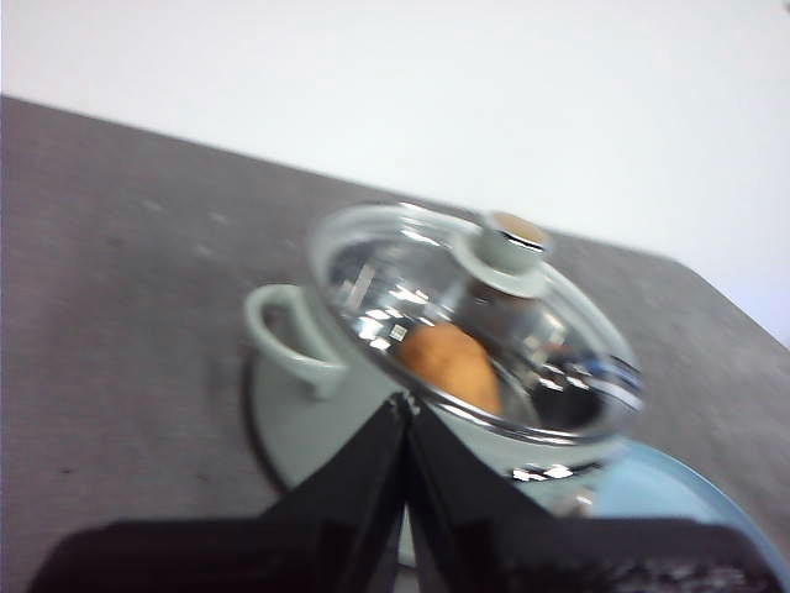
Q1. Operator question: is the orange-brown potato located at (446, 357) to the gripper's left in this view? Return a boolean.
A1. false

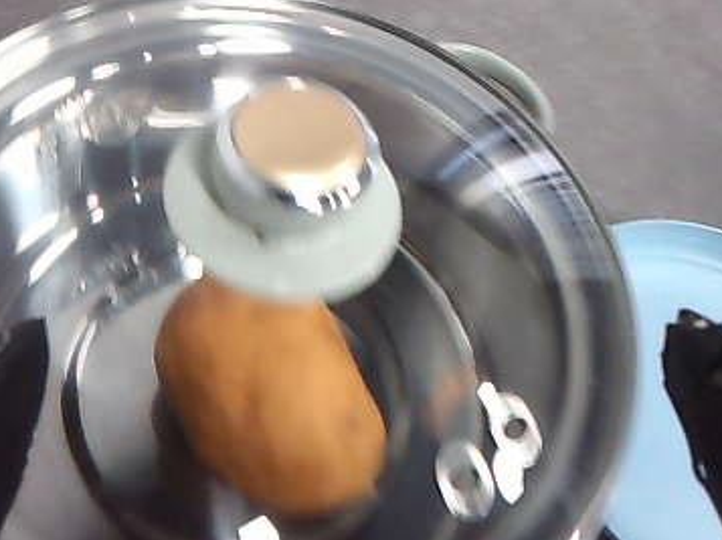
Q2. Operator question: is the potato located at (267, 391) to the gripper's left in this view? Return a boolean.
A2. true

